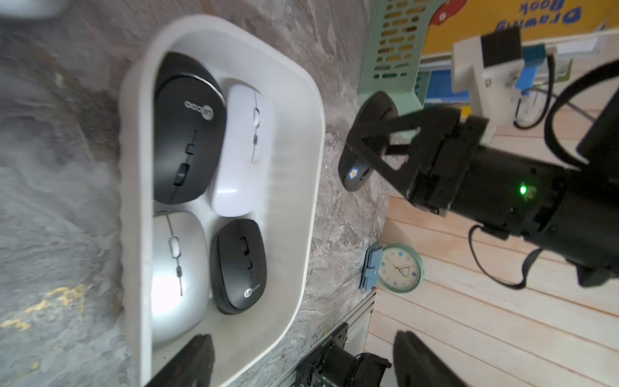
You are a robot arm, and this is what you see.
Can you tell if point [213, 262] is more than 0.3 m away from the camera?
No.
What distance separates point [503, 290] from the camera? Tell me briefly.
The depth of point [503, 290] is 61.7 cm.
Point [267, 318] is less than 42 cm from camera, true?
Yes.
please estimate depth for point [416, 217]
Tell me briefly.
The distance from the camera to point [416, 217] is 72.6 cm.
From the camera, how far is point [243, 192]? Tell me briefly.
The distance between the lens and point [243, 192] is 22.6 cm.
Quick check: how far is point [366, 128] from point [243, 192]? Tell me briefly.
The straight-line distance between point [366, 128] and point [243, 192] is 12.4 cm.
